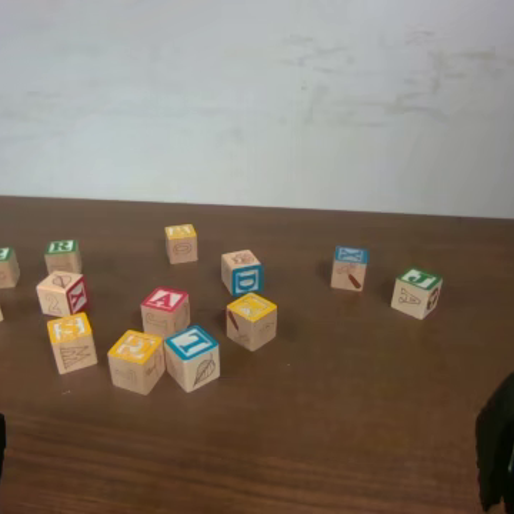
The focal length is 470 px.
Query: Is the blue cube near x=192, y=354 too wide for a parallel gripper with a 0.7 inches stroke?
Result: yep
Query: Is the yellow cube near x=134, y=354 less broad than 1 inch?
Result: nope
